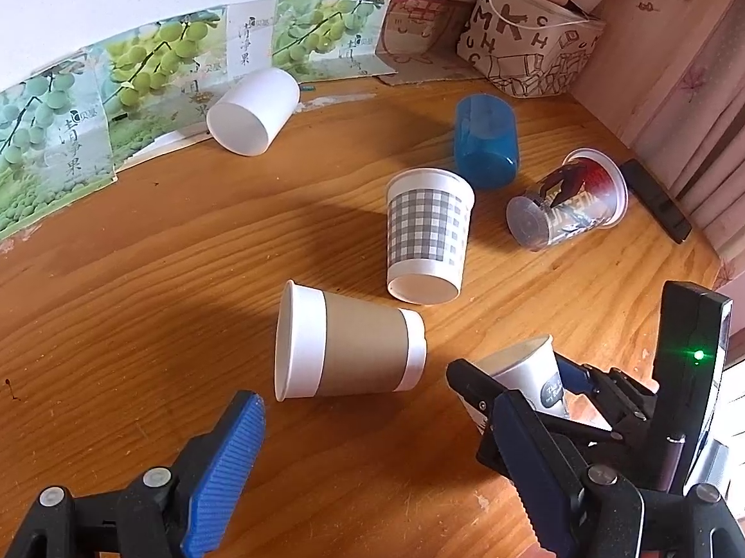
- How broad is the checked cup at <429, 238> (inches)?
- ~2.3 in
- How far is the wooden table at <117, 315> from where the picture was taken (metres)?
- ~0.249 m
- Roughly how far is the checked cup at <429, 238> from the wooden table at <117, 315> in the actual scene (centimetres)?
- ~23.5 cm
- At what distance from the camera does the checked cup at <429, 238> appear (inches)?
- ~10.5 in
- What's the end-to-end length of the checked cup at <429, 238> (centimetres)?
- ~10.2 cm
